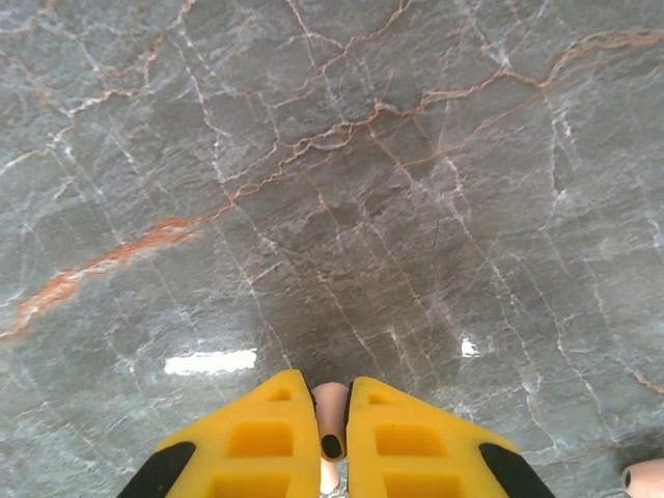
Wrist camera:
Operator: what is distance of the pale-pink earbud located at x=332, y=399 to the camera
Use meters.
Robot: 0.087 meters.
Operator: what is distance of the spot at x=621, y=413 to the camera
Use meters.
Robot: 0.098 meters.
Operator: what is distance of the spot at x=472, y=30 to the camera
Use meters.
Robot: 0.079 meters.
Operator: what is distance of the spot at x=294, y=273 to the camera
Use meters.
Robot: 0.094 meters.
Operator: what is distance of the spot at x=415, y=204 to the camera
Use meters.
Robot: 0.089 meters.
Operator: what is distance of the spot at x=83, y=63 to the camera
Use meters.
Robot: 0.085 meters.
